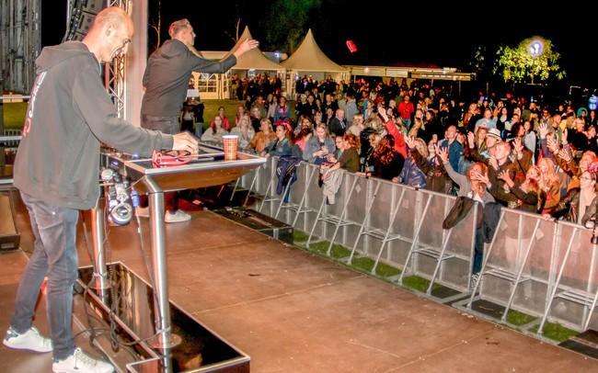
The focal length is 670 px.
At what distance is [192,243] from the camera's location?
731 centimetres

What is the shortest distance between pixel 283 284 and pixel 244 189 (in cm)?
544

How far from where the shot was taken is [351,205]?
30.4 ft

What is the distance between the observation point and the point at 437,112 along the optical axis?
18688mm

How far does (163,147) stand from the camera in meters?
3.41

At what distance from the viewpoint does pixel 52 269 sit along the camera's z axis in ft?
11.4

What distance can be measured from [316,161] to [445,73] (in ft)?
95.0

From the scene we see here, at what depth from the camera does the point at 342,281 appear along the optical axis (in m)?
6.24

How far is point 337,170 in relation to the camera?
931 centimetres

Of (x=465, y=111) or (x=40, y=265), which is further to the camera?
(x=465, y=111)

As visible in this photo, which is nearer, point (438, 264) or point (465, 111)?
point (438, 264)

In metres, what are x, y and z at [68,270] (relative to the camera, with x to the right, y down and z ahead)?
(-1.21, 0.44, 3.50)

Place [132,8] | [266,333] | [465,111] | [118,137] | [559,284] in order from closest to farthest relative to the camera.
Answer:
[118,137] → [266,333] → [559,284] → [132,8] → [465,111]

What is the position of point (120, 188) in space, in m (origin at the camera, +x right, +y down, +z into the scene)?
(-0.99, 0.01, 3.70)

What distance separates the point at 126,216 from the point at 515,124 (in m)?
11.9

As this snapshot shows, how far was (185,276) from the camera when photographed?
6.30m

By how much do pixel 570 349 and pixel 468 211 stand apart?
2.75 meters

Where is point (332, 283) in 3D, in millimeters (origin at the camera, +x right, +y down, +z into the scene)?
(312, 902, 6184)

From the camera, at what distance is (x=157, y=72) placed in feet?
21.0

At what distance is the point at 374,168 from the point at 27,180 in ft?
23.0

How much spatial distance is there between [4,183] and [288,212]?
5.46 meters

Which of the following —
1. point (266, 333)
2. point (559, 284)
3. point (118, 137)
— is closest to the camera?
point (118, 137)

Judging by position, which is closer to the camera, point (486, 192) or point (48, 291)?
point (48, 291)
